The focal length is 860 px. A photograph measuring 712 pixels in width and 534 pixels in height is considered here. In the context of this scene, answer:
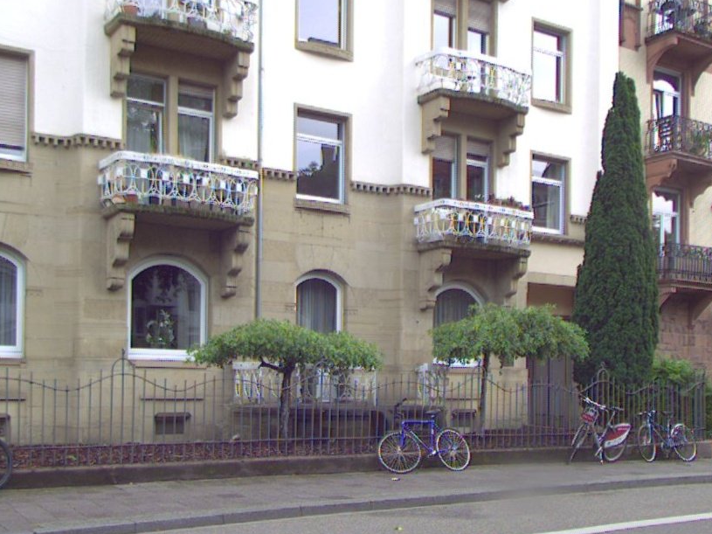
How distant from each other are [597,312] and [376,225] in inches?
233

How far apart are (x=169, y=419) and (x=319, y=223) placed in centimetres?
572

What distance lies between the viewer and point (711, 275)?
26.8 metres

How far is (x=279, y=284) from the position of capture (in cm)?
1944

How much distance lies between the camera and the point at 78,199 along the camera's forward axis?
16558 millimetres

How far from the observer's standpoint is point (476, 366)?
1795 cm

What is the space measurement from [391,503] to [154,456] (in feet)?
12.1

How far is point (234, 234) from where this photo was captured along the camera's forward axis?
17.5 meters

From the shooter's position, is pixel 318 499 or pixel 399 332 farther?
pixel 399 332

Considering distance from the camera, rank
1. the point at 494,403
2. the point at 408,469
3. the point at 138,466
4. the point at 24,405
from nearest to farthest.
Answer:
the point at 138,466
the point at 408,469
the point at 24,405
the point at 494,403

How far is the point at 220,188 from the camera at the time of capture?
18207mm

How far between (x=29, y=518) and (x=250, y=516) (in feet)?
7.53

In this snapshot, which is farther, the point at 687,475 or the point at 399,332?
the point at 399,332

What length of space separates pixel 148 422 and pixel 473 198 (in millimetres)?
9173

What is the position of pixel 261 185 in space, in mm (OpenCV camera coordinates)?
(-2132, -1728, 19402)

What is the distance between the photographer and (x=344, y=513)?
30.9 ft

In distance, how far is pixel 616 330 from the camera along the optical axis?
1723 cm

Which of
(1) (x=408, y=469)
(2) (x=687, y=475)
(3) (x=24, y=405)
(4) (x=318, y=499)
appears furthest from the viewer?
(3) (x=24, y=405)

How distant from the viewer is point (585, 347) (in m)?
17.4

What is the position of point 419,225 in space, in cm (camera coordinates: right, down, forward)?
(149, -91, 2102)

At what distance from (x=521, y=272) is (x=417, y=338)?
4.00 metres

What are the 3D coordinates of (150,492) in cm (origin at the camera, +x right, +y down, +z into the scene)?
(-246, 257, 993)

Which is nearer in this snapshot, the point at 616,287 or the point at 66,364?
the point at 66,364
